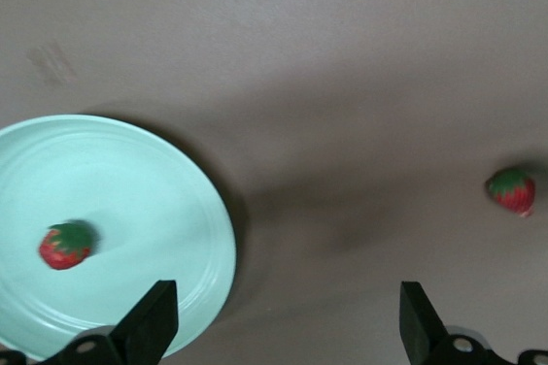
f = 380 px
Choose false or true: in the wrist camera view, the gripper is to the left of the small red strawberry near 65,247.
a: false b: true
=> a
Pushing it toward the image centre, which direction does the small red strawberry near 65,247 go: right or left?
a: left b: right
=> b
